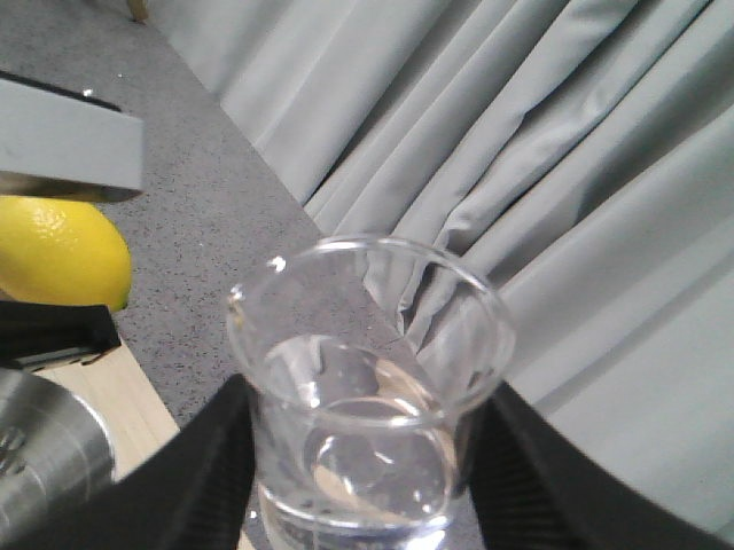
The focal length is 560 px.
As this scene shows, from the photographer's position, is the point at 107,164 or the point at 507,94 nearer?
the point at 107,164

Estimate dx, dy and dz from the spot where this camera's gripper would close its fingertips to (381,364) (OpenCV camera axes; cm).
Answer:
(0.2, -0.9, 0.7)

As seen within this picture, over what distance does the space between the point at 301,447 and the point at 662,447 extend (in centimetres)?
52.7

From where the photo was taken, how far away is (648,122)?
1.596ft

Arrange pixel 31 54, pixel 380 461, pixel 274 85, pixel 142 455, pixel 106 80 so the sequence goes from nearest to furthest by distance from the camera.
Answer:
pixel 380 461 → pixel 142 455 → pixel 31 54 → pixel 106 80 → pixel 274 85

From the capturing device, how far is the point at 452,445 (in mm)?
99

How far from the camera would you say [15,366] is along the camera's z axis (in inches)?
7.56

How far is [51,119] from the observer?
0.138m

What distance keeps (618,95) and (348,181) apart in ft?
0.962

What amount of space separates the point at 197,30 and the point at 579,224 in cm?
54.5

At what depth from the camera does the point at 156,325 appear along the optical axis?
15.87 inches

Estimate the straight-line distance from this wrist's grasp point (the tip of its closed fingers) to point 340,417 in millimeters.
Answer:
32

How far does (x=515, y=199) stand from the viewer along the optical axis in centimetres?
55.3

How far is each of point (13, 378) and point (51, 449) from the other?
0.81 inches

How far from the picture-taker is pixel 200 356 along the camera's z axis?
1.344 ft

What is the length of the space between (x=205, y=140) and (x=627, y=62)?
440 mm

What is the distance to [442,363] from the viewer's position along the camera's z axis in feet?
0.388

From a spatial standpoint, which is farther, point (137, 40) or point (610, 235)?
point (137, 40)

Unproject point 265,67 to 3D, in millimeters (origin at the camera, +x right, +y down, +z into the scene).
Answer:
(-133, -247, 711)

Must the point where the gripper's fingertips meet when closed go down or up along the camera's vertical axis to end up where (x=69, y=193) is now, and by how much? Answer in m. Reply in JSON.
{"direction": "up", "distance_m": 0.051}

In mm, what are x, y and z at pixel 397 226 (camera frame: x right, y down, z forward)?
(30, -42, 639)

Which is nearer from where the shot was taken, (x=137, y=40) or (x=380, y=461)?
(x=380, y=461)

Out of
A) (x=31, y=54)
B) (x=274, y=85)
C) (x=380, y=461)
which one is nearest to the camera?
(x=380, y=461)

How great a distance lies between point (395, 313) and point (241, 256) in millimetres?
430

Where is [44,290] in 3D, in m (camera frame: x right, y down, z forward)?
(-0.166, 0.014, 0.288)

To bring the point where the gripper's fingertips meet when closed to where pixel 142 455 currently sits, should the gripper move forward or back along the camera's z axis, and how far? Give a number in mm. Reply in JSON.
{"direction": "forward", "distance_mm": 189}

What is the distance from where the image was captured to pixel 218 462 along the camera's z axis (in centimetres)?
8.5
